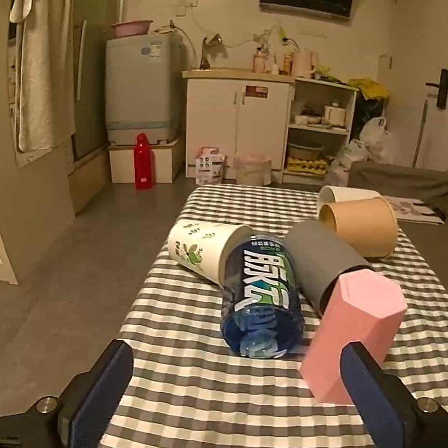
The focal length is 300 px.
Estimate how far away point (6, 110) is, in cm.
77.5
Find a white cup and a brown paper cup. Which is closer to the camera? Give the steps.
White cup: pixel (202, 246), depth ~ 29.6 cm
Brown paper cup: pixel (365, 224), depth ~ 34.4 cm
Compare the depths: 29.6 < 34.4
Closer to the camera: white cup
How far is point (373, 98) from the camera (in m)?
1.794
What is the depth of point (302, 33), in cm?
177.5
